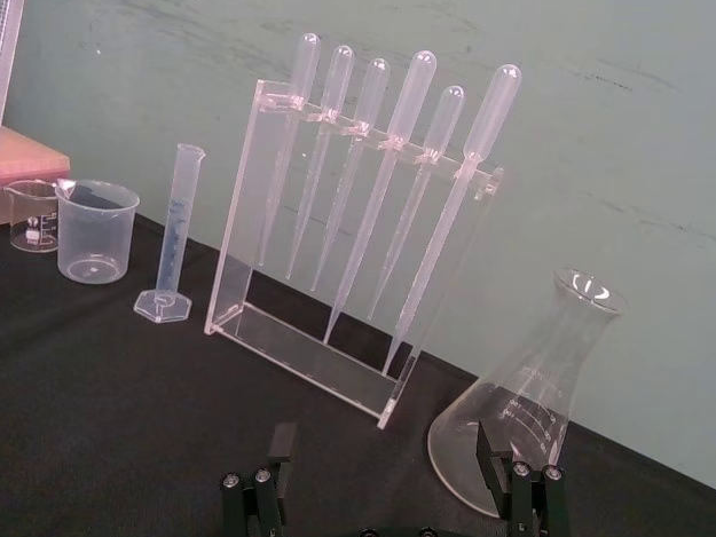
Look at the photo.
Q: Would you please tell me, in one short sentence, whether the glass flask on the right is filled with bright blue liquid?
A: No, the flask has no bright blue liquid in it.
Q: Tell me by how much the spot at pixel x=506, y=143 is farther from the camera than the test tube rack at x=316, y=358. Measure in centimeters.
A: 22.5 centimeters
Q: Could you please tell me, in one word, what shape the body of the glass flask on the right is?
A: Conical
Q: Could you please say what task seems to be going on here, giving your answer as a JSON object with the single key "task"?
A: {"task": "handling laboratory equipment with a gripper"}
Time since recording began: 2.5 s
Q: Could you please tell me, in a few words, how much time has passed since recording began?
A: 2.5 seconds
